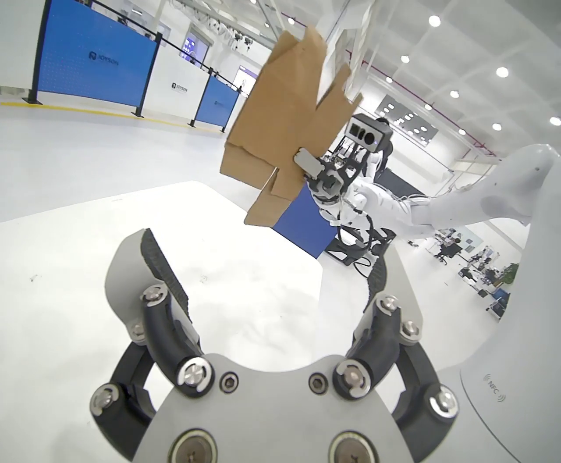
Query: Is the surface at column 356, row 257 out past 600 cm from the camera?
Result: No
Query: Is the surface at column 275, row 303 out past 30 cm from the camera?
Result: Yes
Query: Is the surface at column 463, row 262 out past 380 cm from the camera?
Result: Yes
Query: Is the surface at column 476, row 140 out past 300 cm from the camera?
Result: Yes
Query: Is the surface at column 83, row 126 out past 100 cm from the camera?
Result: Yes
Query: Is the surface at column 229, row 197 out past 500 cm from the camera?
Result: No
